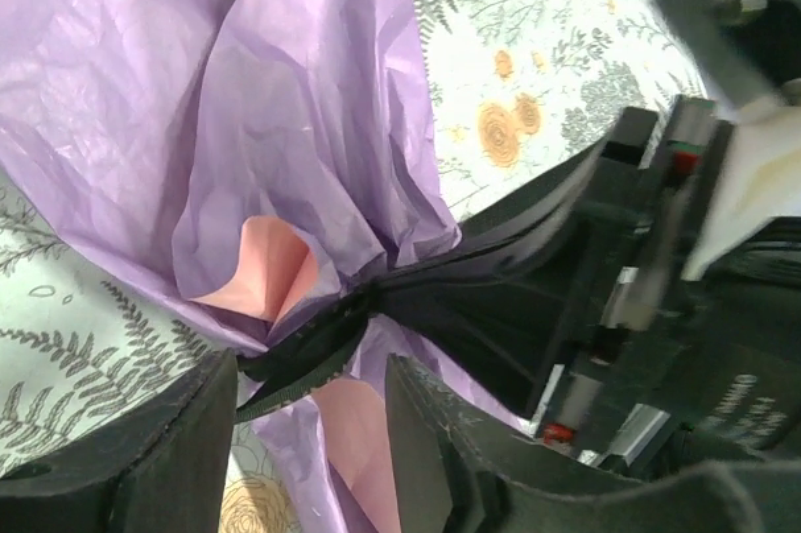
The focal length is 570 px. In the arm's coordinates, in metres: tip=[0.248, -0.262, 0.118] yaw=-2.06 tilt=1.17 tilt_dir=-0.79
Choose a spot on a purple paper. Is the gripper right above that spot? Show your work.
Purple paper: at (186, 103)
Where the gripper would land: (170, 384)
Gap right in the image ≈ -0.005 m, after correcting for the viewing angle (in raw pixels, the point is right of the landing spot)
Gap up in the image ≈ 0.118 m
Image right, in the arm's axes = (cos(yaw), sin(yaw)) = (cos(-2.06), sin(-2.06)) = (-0.470, -0.883)
Image up, in the arm's axes = (-sin(yaw), cos(yaw)) = (0.883, -0.470)
Move = gap right × image right + gap up × image up = -0.005 × (-0.470, -0.883) + 0.118 × (0.883, -0.470) = (0.107, -0.051) m
New position = tip + move = (0.248, -0.262) + (0.107, -0.051) = (0.355, -0.313) m
Length of the move = √(0.107² + (-0.051)²) = 0.119 m
Lined up (within 0.02 m)? 0.119 ≥ 0.02, so no
